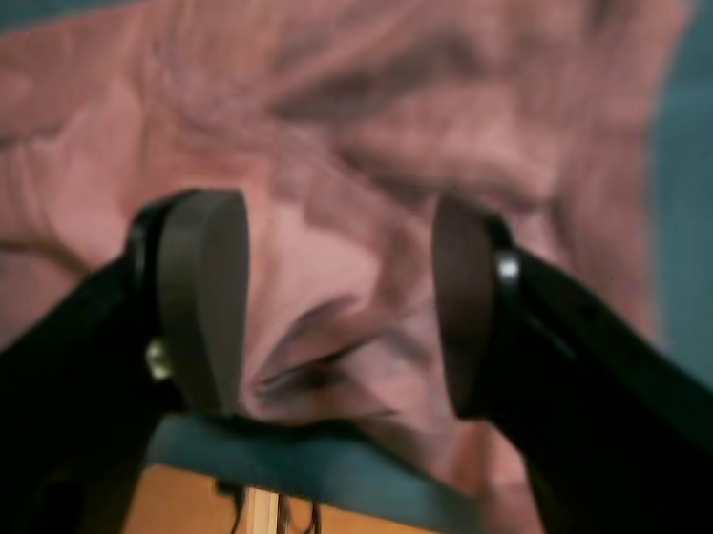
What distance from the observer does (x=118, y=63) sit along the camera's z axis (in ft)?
0.69

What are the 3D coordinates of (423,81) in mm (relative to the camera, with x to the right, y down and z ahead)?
(22, -60, 170)

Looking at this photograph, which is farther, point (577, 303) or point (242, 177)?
point (242, 177)

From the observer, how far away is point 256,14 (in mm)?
194

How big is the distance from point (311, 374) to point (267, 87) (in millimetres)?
104

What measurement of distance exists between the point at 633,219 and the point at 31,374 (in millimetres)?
166

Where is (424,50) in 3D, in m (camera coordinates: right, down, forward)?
(0.021, -0.069, 0.167)

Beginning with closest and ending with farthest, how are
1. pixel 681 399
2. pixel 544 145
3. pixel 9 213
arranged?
pixel 681 399 → pixel 544 145 → pixel 9 213

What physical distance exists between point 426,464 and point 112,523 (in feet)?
0.40

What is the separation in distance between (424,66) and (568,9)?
0.145ft

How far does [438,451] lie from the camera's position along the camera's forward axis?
0.574ft

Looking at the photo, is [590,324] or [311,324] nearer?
[590,324]

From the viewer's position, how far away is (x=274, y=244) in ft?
0.58

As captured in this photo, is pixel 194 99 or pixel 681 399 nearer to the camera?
pixel 681 399

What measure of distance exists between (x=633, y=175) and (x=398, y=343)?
9.2 centimetres

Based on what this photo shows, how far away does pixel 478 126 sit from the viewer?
16.3 centimetres

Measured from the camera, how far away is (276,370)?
0.15m

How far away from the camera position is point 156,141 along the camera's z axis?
7.72 inches

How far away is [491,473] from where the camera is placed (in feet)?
0.53

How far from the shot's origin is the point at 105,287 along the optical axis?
7.9 centimetres

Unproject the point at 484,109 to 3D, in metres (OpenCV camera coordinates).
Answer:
(0.040, -0.049, 0.163)

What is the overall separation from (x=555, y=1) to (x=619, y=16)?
0.03m

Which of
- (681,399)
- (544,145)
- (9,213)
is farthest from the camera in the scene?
(9,213)
